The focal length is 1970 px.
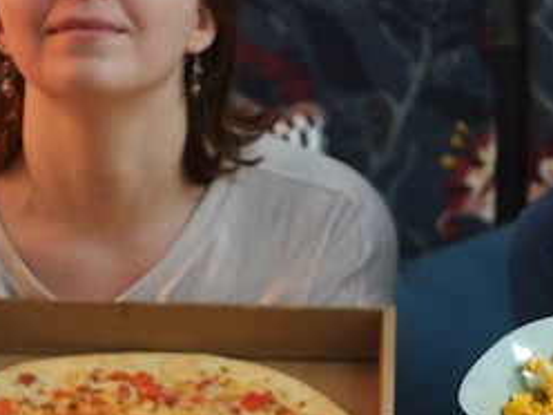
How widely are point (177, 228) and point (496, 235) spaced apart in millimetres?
523

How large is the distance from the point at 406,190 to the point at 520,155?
20 centimetres

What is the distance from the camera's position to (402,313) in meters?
2.60

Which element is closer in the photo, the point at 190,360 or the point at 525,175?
the point at 190,360

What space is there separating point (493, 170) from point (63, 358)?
896mm

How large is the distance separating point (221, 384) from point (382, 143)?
79 centimetres

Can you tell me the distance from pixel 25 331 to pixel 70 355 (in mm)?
56

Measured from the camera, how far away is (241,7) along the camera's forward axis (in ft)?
9.08

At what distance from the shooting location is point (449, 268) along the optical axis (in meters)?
2.65

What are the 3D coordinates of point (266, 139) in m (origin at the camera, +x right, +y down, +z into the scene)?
(-0.01, -0.09, 2.49)

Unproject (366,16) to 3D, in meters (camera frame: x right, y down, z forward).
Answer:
(0.13, -0.27, 2.77)

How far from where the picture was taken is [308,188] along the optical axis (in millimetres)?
2415

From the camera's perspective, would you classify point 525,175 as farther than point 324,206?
Yes

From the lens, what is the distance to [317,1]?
9.07ft

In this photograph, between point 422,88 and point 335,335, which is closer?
point 335,335

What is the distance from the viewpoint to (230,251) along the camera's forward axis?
236 centimetres

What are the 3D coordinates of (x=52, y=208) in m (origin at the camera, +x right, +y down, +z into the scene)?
(-0.27, 0.00, 2.37)

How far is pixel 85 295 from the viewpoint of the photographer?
2331 millimetres

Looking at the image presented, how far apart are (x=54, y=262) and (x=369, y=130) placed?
610 mm

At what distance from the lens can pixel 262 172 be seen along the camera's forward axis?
2421mm

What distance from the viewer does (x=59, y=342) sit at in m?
2.15
